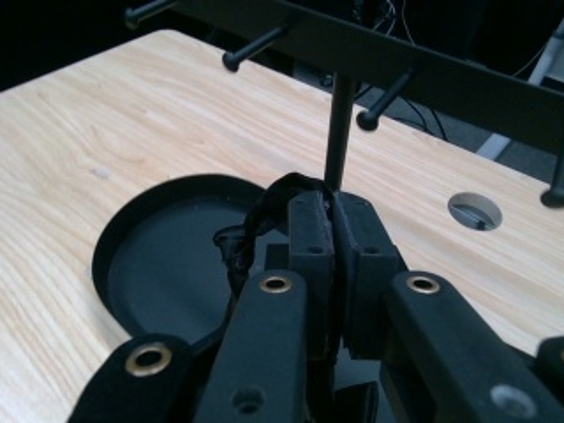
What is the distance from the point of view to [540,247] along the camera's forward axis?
0.324 metres

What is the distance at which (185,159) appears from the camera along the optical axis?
0.407 meters

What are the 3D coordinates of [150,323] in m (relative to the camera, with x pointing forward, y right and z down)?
(0.280, -0.095, 0.081)

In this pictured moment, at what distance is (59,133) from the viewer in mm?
440

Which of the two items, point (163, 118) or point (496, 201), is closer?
point (496, 201)

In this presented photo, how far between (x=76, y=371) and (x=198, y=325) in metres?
0.083

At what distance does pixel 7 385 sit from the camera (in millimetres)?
254

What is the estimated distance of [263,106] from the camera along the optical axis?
47.3cm

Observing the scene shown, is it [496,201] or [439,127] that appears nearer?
[496,201]

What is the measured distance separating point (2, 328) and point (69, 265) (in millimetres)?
61

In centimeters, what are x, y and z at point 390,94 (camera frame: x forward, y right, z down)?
(15.0, 4.3, -4.6)

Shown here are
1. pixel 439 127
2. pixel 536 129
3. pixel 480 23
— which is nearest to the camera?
pixel 536 129

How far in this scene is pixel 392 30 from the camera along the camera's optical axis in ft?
5.519

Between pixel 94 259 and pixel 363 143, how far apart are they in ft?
0.949

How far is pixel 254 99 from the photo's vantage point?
0.485 metres

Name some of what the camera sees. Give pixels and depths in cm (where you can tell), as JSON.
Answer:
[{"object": "strap", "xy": [263, 219]}, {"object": "crossbar", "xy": [453, 80], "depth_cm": 15.3}, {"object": "post", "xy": [341, 133], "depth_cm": 21.2}]

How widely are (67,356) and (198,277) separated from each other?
10.2 centimetres

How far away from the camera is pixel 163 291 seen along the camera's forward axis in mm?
298
